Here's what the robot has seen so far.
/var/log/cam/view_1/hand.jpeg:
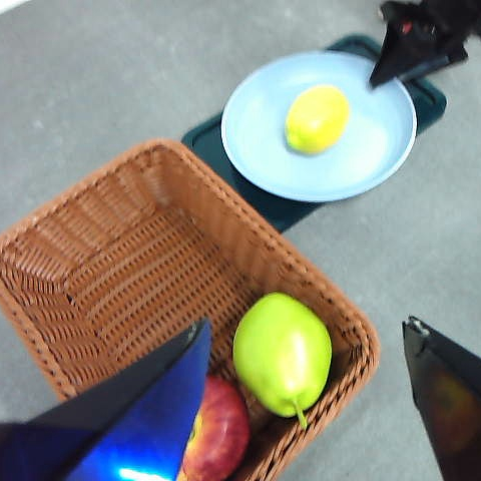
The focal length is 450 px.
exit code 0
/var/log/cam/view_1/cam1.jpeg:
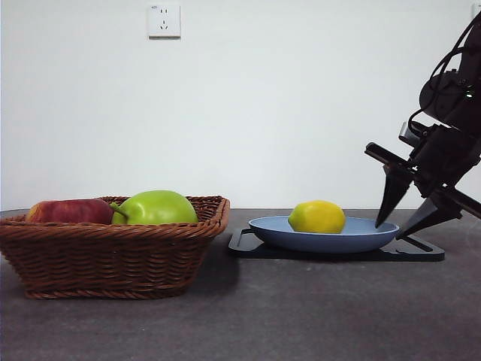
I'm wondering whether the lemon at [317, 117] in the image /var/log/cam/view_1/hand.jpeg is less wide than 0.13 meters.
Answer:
Yes
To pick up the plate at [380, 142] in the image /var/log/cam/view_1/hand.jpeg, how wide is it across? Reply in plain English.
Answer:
About 0.201 meters across.
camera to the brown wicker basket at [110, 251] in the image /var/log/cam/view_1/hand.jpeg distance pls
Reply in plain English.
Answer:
Roughly 0.431 meters from the viewpoint.
